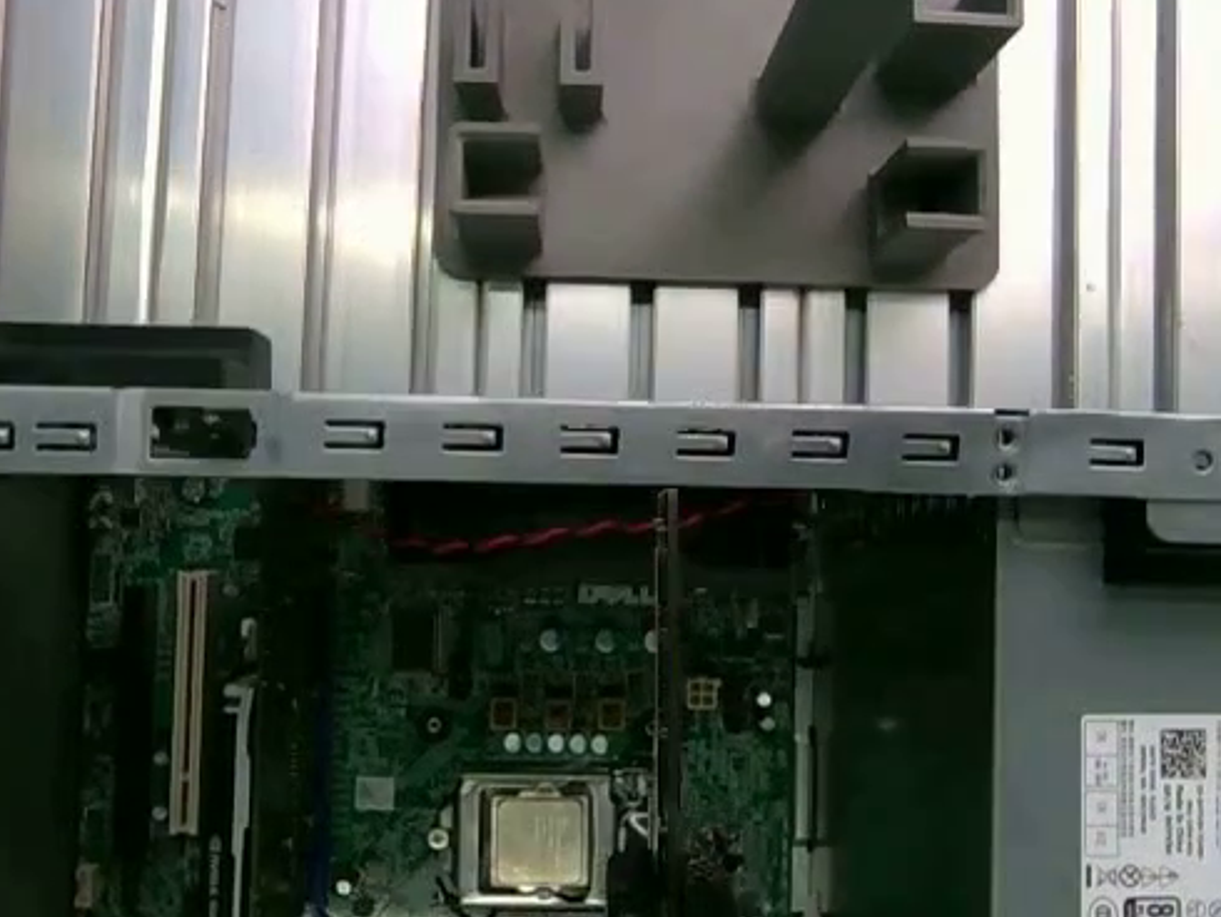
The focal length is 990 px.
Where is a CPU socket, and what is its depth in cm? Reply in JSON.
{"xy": [534, 831], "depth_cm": 33.3}
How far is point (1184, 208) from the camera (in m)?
0.371
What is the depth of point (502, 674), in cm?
34.0
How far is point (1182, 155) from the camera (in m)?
0.372
